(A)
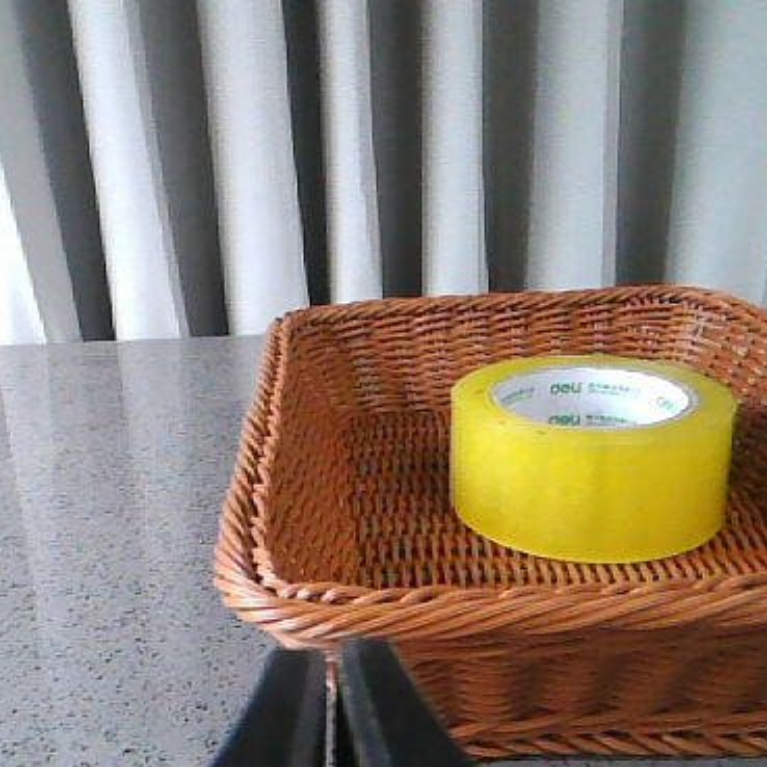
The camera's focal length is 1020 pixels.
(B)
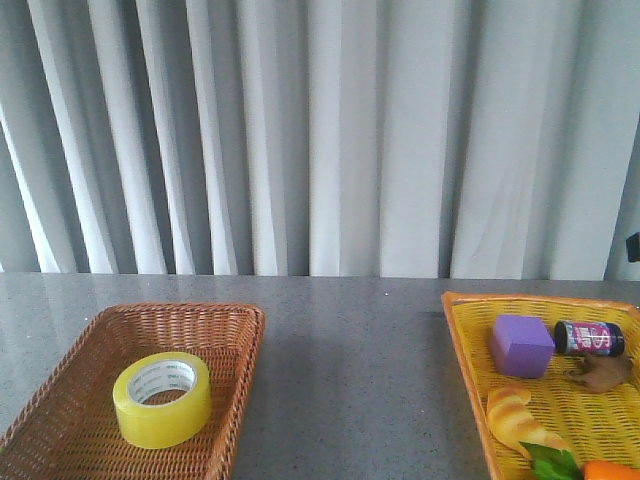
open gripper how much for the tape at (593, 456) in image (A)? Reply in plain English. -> 108 millimeters wide.
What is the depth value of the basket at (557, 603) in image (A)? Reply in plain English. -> Roughly 251 millimeters from the viewpoint.
